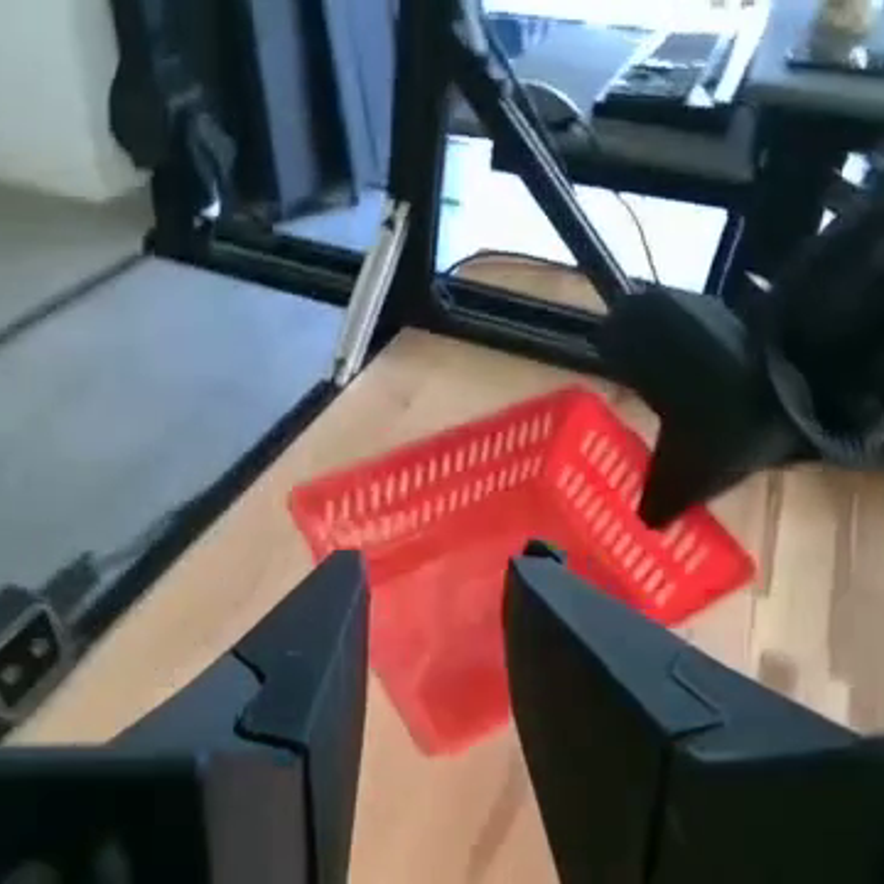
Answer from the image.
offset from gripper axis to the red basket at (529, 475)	right 6.7 cm; down 9.0 cm
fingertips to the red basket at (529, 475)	27.7 cm
